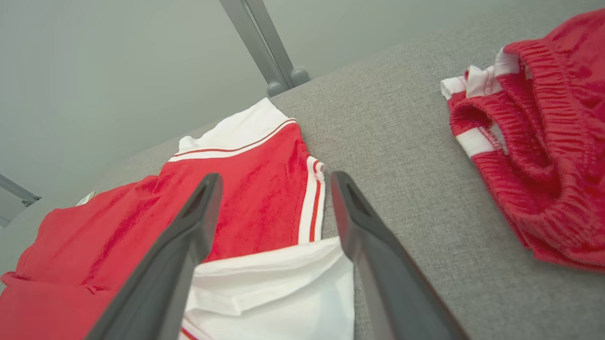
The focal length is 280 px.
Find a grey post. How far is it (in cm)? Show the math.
Position in the image: (249, 19)
Opposite edges: (235, 28), (267, 10)
Size in the image = √((267 - 235)² + (28 - 10)²) = 37 px
Actual size ≈ 6.8 cm
Distance from the camera = focal length × actual size / size in the image = 280 × 6.8 / 37 = 51.5 cm
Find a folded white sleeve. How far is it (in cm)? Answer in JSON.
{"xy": [277, 288], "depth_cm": 16.0}
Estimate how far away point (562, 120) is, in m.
0.122
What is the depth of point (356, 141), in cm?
21.9
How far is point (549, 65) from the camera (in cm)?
13.7
